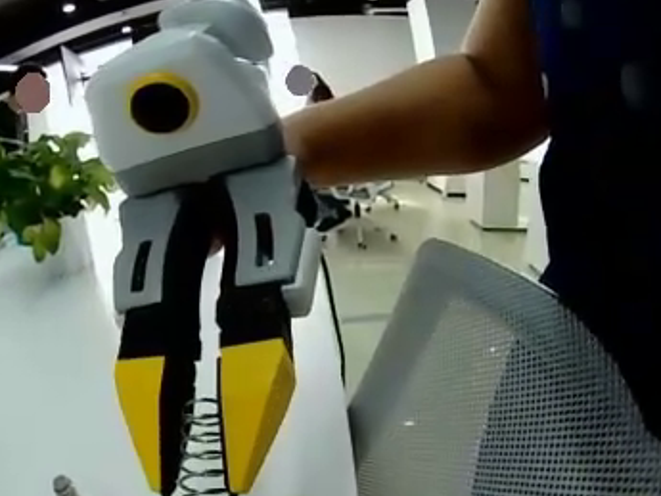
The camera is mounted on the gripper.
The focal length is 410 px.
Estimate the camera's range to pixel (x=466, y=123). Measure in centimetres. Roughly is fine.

Roughly 27 centimetres

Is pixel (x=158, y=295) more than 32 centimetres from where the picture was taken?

No

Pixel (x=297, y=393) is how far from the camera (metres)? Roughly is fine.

Roughly 0.38 metres

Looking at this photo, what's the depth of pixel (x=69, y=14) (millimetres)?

Roughly 3984 millimetres

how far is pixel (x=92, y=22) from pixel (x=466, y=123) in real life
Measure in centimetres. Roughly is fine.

Roughly 583 centimetres

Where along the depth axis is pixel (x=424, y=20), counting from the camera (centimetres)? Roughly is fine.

Roughly 411 centimetres

